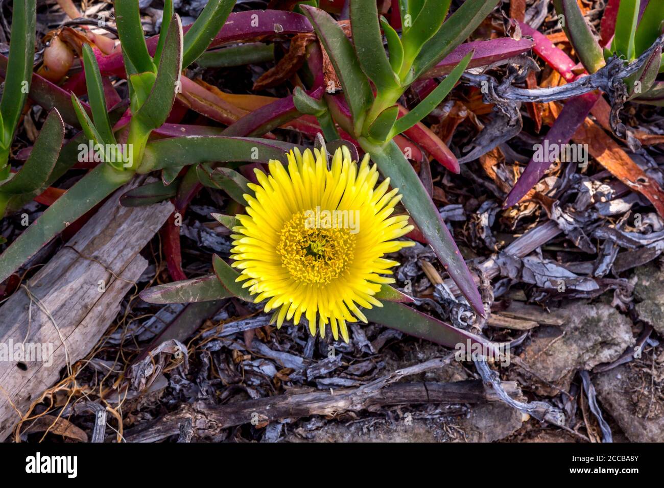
I want to know how far pixel 200,381 is from the camera. [m]
approx. 0.413 meters
How far away from the viewer does the flower center at 314,251 sit (m)?
approx. 0.348 meters
How far does the green succulent leaf at 425,215 lie from the point of view of this shot (m)?
approx. 0.348 meters
Depth order question: does pixel 208,331 come after the yellow flower at 318,239 going away from the camera? Write 1 for yes and 0 for no.
1
i need the depth for the piece of bark at 311,406
[m]
approx. 0.399 meters
how far away is pixel 635,400 from the camera in this shot
[m]
approx. 0.417 meters
What's the z-distance of pixel 339,357 from the camera (m)?
approx. 0.415 meters
Judging from the image, how far is the flower center at 314,251 from the yellow flower at 318,239 (m)?
approx. 0.006 meters
